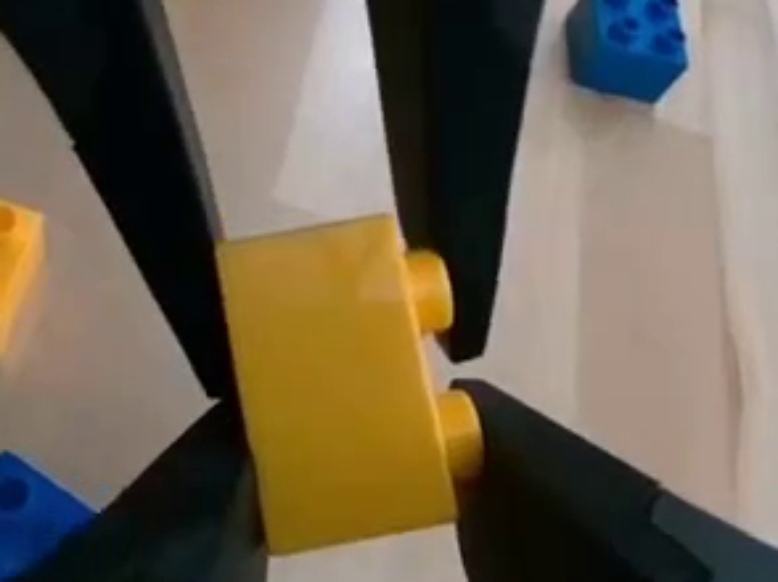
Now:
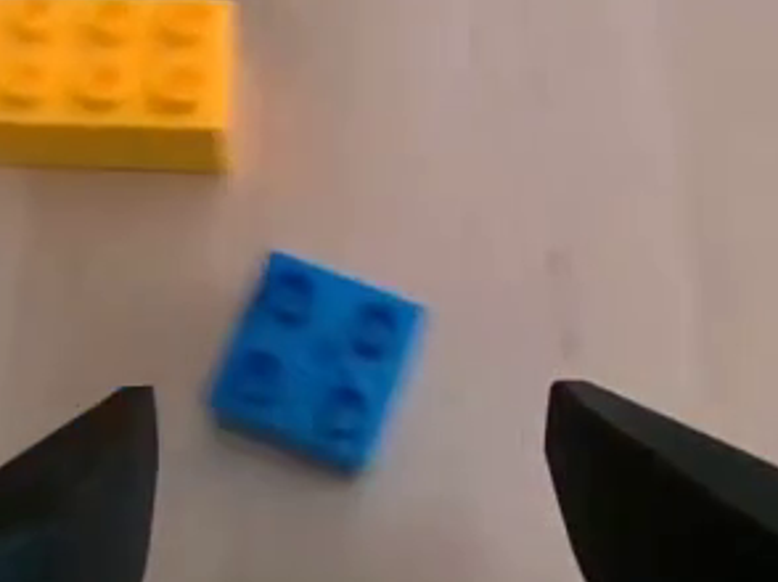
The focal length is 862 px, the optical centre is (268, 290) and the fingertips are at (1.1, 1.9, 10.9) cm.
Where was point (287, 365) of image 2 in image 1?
out of view
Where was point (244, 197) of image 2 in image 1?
[8, 387]
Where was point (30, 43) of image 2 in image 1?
out of view
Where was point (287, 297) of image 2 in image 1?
out of view
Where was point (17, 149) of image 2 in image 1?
out of view
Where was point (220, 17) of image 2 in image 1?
[29, 228]
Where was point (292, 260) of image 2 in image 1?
[19, 463]
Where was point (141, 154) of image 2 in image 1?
out of view
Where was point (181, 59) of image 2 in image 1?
out of view
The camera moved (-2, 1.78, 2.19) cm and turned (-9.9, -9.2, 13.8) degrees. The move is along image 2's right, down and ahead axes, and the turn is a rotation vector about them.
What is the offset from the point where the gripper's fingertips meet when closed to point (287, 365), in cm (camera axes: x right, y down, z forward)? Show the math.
Same point in image 1: out of view, so can't triangulate
Estimated depth ≈ 15.4 cm
Right of the camera = (x − centre x) × depth ÷ focal length = (287 − 268) × 15.4 ÷ 862 = 0.3 cm
Down from the camera = (y − centre y) × depth ÷ focal length = (365 − 290) × 15.4 ÷ 862 = 1.3 cm
Offset = (right, down, depth) − fingertips = (0.3, 1.3, 15.4) − (1.1, 1.9, 10.9) = (-0.8, -0.6, 4.5) cm
Between the fingers? no
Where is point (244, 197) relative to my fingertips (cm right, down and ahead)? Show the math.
Same point in image 1: (8, 387)
Lens distortion: small
Corrected for the turn = (8, 387) rotated by (9.9, 9.2, -13.8) degrees = (166, 278)
Disparity in y = 278 − 197 = 81 px
Pixels from centre = 278 − 290 = -12 px
Depth = (focal length × move down − pixels from centre × move ahead) ÷ disparity = (862 × 1.78 − (-12) × 2.19) ÷ 81 = (1534.36 − (-26.28)) ÷ 81 = 1560.64 ÷ 81 = 19.3 cm
Right of the camera = (x − centre x) × depth ÷ focal length = (244 − 268) × 19.3 ÷ 862 = -0.5 cm
Down from the camera = (y − centre y) × depth ÷ focal length = (197 − 290) × 19.3 ÷ 862 = -2.1 cm
Offset = (right, down, depth) − fingertips = (-0.5, -2.1, 19.3) − (1.1, 1.9, 10.9) = (-1.6, -4.0, 8.4) cm
Between the fingers? no
